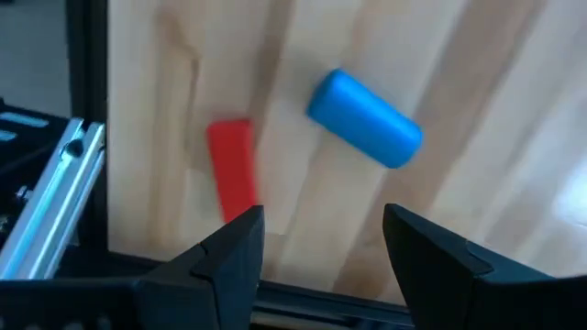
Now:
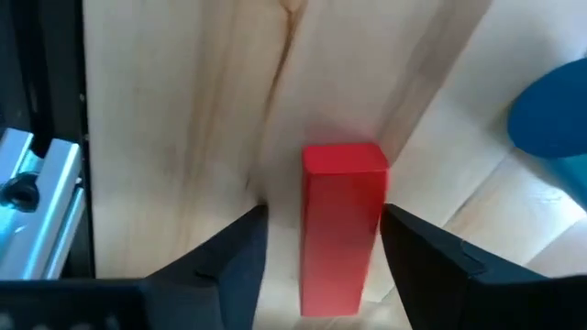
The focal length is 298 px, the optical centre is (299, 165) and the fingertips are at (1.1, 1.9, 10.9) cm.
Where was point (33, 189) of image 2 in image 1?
[81, 146]
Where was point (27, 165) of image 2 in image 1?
[79, 135]
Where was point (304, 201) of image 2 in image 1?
[212, 156]
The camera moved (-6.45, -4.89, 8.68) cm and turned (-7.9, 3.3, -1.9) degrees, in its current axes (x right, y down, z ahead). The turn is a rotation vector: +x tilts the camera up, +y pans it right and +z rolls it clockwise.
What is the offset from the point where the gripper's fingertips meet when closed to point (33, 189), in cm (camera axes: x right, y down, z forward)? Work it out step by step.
In image 1: (81, 146)
Lens distortion: small
With the camera's turn undone = (81, 146) rotated by (7.9, -3.3, 1.9) degrees = (50, 94)
Parallax in y = 94 − 189 = -95 px
Pixels from centre = 94 − 165 = -71 px
Depth = (focal length × move down − pixels from centre × move ahead) / parallax = (298 × (-4.89) − (-71) × 8.68) / (-95) = (-1457.22 − (-616.28)) / (-95) = -840.94 / (-95) = 8.9 cm
Right of the camera = (x − centre x) × depth / focal length = (33 − 299) × 8.9 / 298 = -7.9 cm
Down from the camera = (y − centre y) × depth / focal length = (189 − 165) × 8.9 / 298 = 0.7 cm
Offset = (right, down, depth) − fingertips = (-7.9, 0.7, 8.9) − (1.1, 1.9, 10.9) = (-9.0, -1.2, -2.0) cm
Between the fingers? no
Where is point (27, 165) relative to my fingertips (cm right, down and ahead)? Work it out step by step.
In image 1: (79, 135)
Lens distortion: small
With the camera's turn undone = (79, 135) rotated by (7.9, -3.3, 1.9) degrees = (47, 82)
Parallax in y = 82 − 165 = -83 px
Pixels from centre = 82 − 165 = -83 px
Depth = (focal length × move down − pixels from centre × move ahead) / parallax = (298 × (-4.89) − (-83) × 8.68) / (-83) = (-1457.22 − (-720.44)) / (-83) = -736.78 / (-83) = 8.9 cm
Right of the camera = (x − centre x) × depth / focal length = (27 − 299) × 8.9 / 298 = -8.1 cm
Down from the camera = (y − centre y) × depth / focal length = (165 − 165) × 8.9 / 298 = 0.0 cm
Offset = (right, down, depth) − fingertips = (-8.1, 0.0, 8.9) − (1.1, 1.9, 10.9) = (-9.2, -1.9, -2.0) cm
Between the fingers? no
